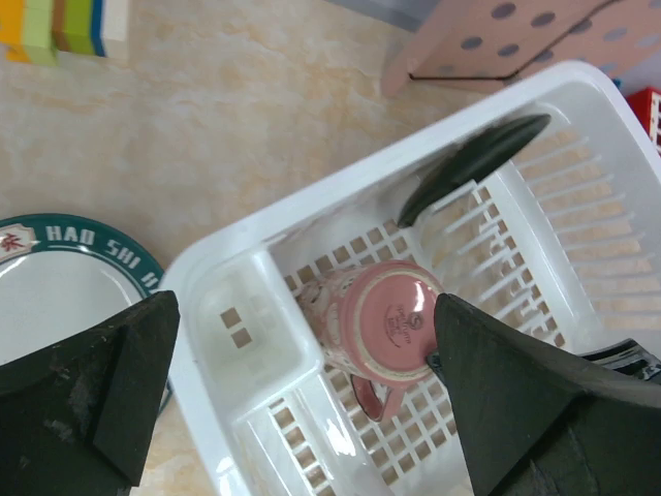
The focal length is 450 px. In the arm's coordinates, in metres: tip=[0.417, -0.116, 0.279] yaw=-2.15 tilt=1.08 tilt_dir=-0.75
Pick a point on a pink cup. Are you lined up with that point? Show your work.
Pink cup: pixel (370, 304)
Spot straight below the gripper: (215, 321)
Error right in the picture: about 0.088 m
Error up in the picture: about 0.010 m
Picture right, in the arm's axes = (cos(yaw), sin(yaw)) = (cos(-2.15), sin(-2.15)) = (-0.547, -0.837)
Picture up, in the arm's axes = (-sin(yaw), cos(yaw)) = (0.837, -0.547)
Move = error right * picture right + error up * picture up = 0.088 * (-0.547, -0.837) + 0.010 * (0.837, -0.547) = (-0.040, -0.079) m
New position = tip + move = (0.417, -0.116) + (-0.040, -0.079) = (0.377, -0.195) m
Length of the move = sqrt((-0.040)^2 + (-0.079)^2) = 0.089 m
Lined up (within 0.02 m)? 0.089 >= 0.02, so no
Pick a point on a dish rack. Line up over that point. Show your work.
Dish rack: pixel (564, 243)
Spot straight below the gripper: (215, 321)
Error right in the picture: about 0.356 m
Error up in the picture: about 0.082 m
Picture right, in the arm's axes = (cos(yaw), sin(yaw)) = (cos(-2.15), sin(-2.15)) = (-0.547, -0.837)
Picture up, in the arm's axes = (-sin(yaw), cos(yaw)) = (0.837, -0.547)
Move = error right * picture right + error up * picture up = 0.356 * (-0.547, -0.837) + 0.082 * (0.837, -0.547) = (-0.126, -0.343) m
New position = tip + move = (0.417, -0.116) + (-0.126, -0.343) = (0.291, -0.459) m
Length of the move = sqrt((-0.126)^2 + (-0.343)^2) = 0.365 m
Lined up already (within 0.02 m)? 0.365 >= 0.02, so no
